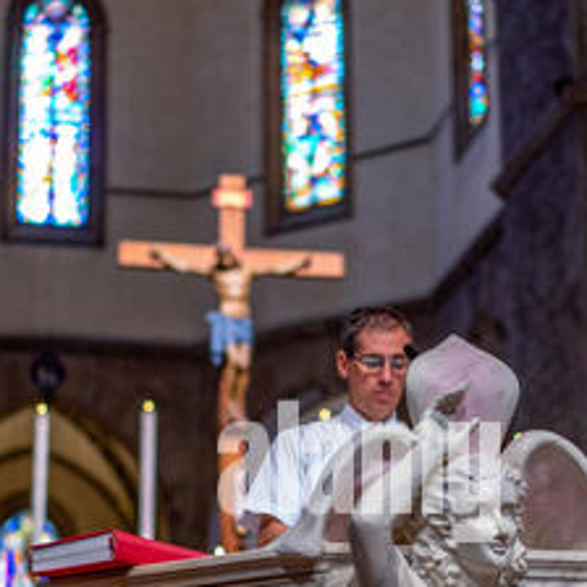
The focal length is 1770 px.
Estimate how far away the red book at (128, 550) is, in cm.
317.8
